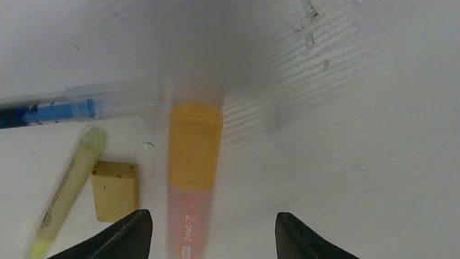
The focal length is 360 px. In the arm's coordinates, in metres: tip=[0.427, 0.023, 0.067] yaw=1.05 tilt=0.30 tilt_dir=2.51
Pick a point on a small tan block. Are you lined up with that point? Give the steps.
Small tan block: at (116, 180)
Going straight down, the gripper lands at: (213, 177)
Offset right in the picture ≈ -0.049 m
Offset up in the picture ≈ -0.003 m
Picture right, in the arm's axes = (cos(yaw), sin(yaw)) = (cos(1.05), sin(1.05)) = (0.498, 0.867)
Picture up, in the arm's axes = (-sin(yaw), cos(yaw)) = (-0.867, 0.498)
Move = offset right × picture right + offset up × picture up = -0.049 × (0.498, 0.867) + (-0.003) × (-0.867, 0.498) = (-0.022, -0.044) m
Goal = tip + move = (0.427, 0.023) + (-0.022, -0.044) = (0.405, -0.021) m
Length of the move = √((-0.022)² + (-0.044)²) = 0.049 m
Lined up (within 0.02 m)? 0.049 ≥ 0.02, so no
